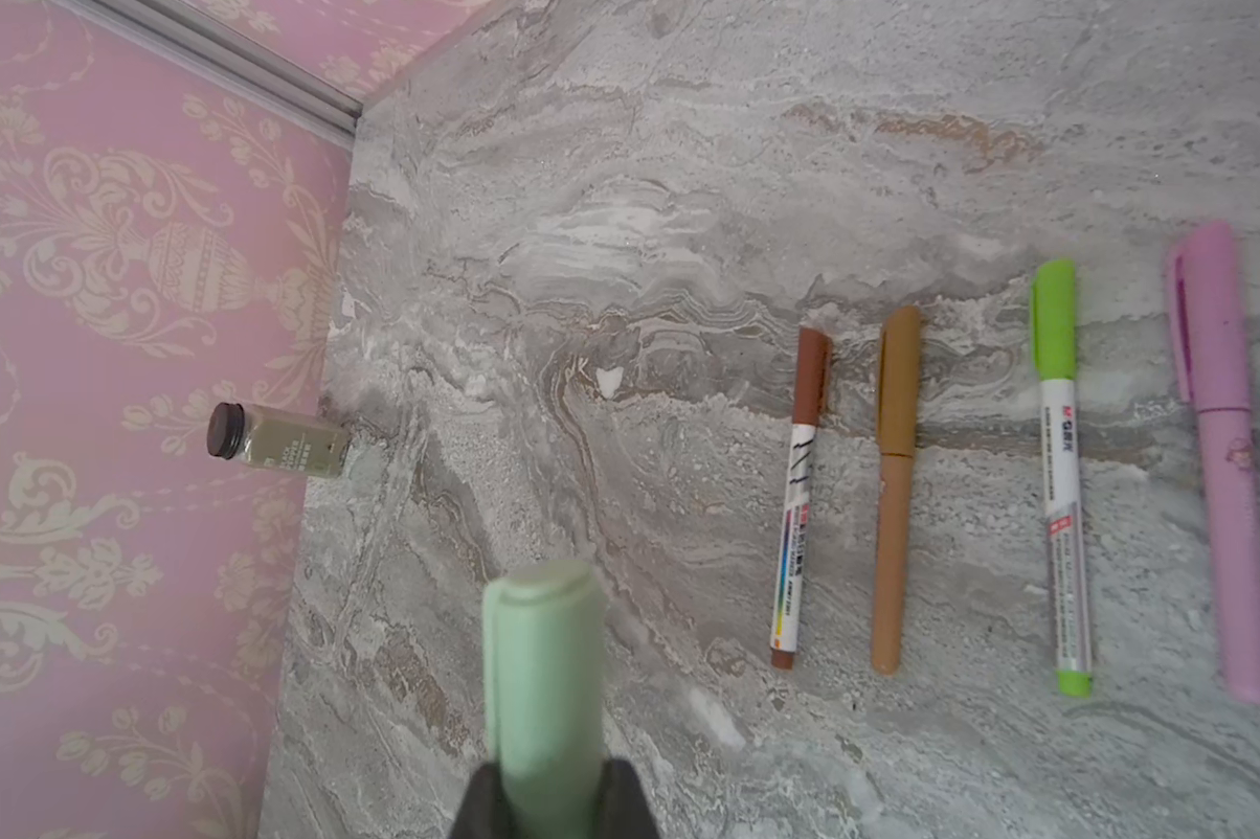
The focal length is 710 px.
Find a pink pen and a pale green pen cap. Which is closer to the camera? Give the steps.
Pink pen: at (1207, 297), depth ≈ 22.4 cm
Pale green pen cap: at (1053, 293), depth ≈ 25.5 cm
Comparison: 22.4 < 25.5
Answer: pink pen
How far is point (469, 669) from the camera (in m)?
0.458
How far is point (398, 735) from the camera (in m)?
0.497
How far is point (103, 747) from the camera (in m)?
0.602
